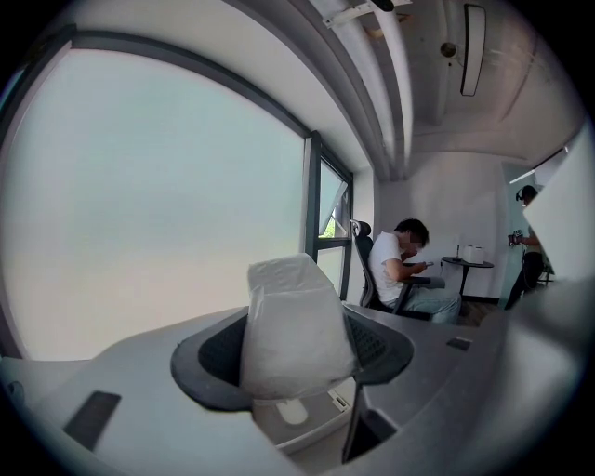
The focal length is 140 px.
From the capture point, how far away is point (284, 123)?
2.599 feet

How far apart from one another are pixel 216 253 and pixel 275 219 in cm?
38.5

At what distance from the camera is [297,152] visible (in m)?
0.938

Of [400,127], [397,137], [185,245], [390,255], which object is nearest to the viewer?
[185,245]

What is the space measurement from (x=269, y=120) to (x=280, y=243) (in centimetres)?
77.4

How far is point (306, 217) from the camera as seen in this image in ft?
3.230

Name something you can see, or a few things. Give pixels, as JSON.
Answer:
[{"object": "packet", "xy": [294, 325]}, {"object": "container", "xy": [302, 426]}]

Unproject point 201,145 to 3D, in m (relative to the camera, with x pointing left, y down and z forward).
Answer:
(0.386, -0.380, 0.447)

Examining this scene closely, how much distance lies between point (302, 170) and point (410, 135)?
3.887 feet

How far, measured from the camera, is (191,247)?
1.525 feet

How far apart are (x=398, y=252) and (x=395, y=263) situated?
0.309ft

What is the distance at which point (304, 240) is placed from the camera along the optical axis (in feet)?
3.259

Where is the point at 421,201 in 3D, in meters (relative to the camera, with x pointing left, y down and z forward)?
(-2.065, -0.601, 1.797)

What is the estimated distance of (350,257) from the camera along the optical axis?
167.6 cm

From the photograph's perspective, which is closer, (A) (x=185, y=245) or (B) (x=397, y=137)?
(A) (x=185, y=245)

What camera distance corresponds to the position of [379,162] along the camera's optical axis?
1594 mm

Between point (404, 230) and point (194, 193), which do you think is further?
point (404, 230)

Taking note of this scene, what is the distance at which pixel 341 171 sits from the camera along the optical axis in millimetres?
1398
